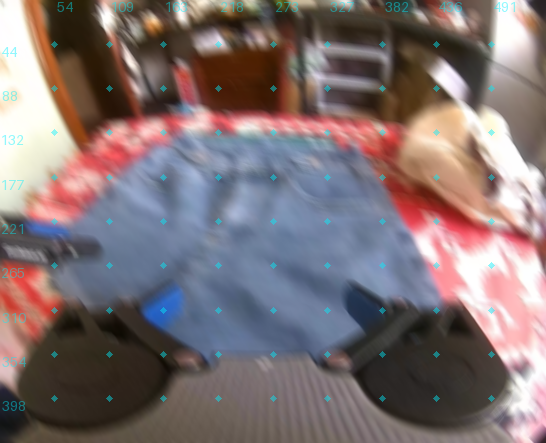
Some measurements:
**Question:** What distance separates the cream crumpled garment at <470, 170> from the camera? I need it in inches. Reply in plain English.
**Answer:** The estimated depth of the cream crumpled garment at <470, 170> from the camera is 8.7 inches.

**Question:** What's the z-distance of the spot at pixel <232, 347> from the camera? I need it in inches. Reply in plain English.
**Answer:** The camera is separated from the spot at pixel <232, 347> by 7.9 inches.

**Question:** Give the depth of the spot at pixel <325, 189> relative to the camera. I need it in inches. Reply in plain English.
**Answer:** From the viewpoint of this photo, the spot at pixel <325, 189> is 12.2 inches away.

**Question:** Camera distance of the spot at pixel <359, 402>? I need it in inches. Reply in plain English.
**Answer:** The estimated depth of the spot at pixel <359, 402> from the camera is 1.6 inches.

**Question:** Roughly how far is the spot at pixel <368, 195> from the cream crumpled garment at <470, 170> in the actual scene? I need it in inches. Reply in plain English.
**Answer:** The vector from the spot at pixel <368, 195> to the cream crumpled garment at <470, 170> has a length of 5.6 inches.

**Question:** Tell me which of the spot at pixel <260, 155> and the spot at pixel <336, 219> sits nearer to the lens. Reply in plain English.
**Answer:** Between the spot at pixel <260, 155> and the spot at pixel <336, 219>, the one more in the foreground is the spot at pixel <336, 219>.

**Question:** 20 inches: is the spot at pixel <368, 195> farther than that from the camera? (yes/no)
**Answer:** No

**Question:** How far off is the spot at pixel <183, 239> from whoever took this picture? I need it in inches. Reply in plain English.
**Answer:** The range from the camera to the spot at pixel <183, 239> is 11.1 inches.

